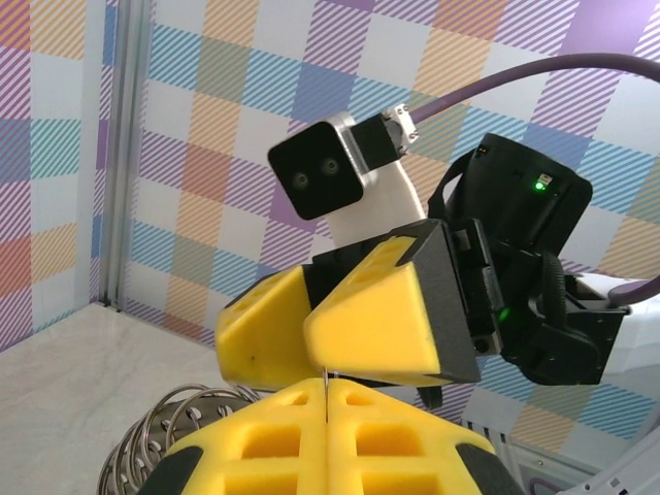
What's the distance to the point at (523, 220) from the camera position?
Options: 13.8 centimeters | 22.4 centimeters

22.4 centimeters

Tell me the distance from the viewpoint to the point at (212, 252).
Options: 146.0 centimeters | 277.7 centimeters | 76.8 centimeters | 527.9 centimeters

76.8 centimeters

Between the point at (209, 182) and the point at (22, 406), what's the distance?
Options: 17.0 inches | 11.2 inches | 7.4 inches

17.0 inches

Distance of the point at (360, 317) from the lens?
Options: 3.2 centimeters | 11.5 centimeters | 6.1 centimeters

11.5 centimeters

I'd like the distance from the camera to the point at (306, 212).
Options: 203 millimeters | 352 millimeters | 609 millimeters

203 millimeters

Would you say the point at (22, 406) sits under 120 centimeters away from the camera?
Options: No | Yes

Yes

